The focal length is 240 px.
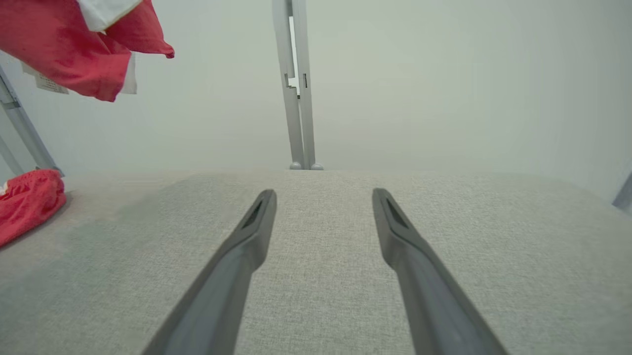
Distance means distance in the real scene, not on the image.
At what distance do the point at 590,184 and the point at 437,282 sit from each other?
976 millimetres

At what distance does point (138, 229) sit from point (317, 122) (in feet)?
1.66

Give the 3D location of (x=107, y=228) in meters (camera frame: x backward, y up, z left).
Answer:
(-0.319, -0.069, 0.279)

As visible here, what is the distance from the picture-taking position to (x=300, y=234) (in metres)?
0.28

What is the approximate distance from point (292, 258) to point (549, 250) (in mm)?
272

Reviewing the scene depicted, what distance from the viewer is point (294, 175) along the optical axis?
428 mm

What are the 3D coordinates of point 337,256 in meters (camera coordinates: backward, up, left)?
(-0.254, -0.083, -0.023)

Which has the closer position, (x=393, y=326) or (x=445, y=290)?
(x=445, y=290)

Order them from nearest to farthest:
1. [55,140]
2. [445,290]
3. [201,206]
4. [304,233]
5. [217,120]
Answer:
[445,290]
[304,233]
[201,206]
[217,120]
[55,140]

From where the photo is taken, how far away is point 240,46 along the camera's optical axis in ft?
2.10

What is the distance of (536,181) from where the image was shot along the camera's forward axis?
1.262 ft

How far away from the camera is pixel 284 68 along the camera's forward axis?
653 mm

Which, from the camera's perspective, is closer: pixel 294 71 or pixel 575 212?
pixel 575 212

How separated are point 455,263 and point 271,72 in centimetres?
61.8

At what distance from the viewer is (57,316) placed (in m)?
0.21

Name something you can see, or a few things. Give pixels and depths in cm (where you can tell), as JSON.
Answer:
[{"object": "garment", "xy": [68, 54]}, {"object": "grey post", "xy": [292, 98], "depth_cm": 68.9}]

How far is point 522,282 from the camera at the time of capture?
0.22 metres

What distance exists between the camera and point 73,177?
49.1 cm
